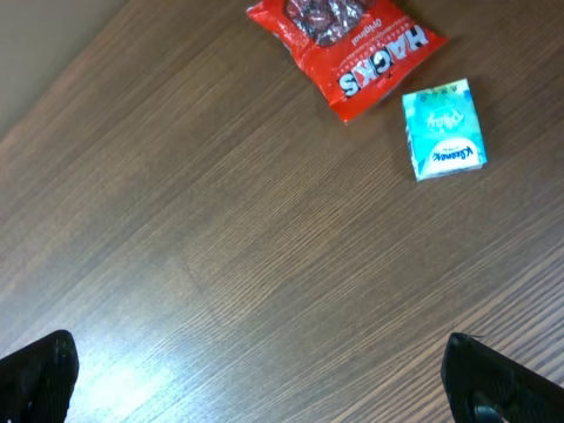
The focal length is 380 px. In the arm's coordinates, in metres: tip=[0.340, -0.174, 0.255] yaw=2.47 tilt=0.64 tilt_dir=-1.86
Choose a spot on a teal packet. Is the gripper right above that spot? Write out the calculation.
Teal packet: at (445, 127)
Where the gripper would land: (338, 292)
Error right in the picture ≈ 0.093 m
Error up in the picture ≈ 0.137 m
Picture right, in the arm's axes = (cos(yaw), sin(yaw)) = (cos(2.47), sin(2.47)) = (-0.783, 0.622)
Picture up, in the arm's axes = (-sin(yaw), cos(yaw)) = (-0.622, -0.783)
Move = error right * picture right + error up * picture up = 0.093 * (-0.783, 0.622) + 0.137 * (-0.622, -0.783) = (-0.158, -0.049) m
Target = tip + move = (0.340, -0.174) + (-0.158, -0.049) = (0.182, -0.223) m
Length of the move = sqrt((-0.158)^2 + (-0.049)^2) = 0.165 m
Lined up (within 0.02 m)? 0.165 >= 0.02, so no
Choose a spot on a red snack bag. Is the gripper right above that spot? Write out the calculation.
Red snack bag: at (344, 47)
Where the gripper would land: (338, 292)
Error right in the picture ≈ 0.014 m
Error up in the picture ≈ 0.223 m
Picture right, in the arm's axes = (cos(yaw), sin(yaw)) = (cos(2.47), sin(2.47)) = (-0.783, 0.622)
Picture up, in the arm's axes = (-sin(yaw), cos(yaw)) = (-0.622, -0.783)
Move = error right * picture right + error up * picture up = 0.014 * (-0.783, 0.622) + 0.223 * (-0.622, -0.783) = (-0.150, -0.166) m
Target = tip + move = (0.340, -0.174) + (-0.150, -0.166) = (0.190, -0.340) m
Length of the move = sqrt((-0.150)^2 + (-0.166)^2) = 0.224 m
Lined up (within 0.02 m)? 0.224 >= 0.02, so no
